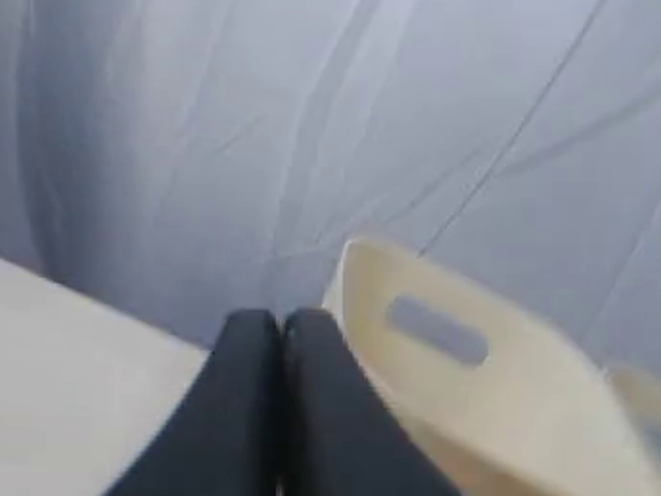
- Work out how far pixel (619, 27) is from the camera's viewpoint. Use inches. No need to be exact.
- Around 31in
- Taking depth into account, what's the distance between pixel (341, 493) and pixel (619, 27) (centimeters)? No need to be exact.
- Around 77cm
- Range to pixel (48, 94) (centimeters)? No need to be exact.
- Around 87cm
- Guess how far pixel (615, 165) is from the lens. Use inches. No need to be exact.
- Around 32in
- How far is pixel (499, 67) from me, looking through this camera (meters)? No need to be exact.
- Around 0.79m
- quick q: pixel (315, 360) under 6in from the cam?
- Yes
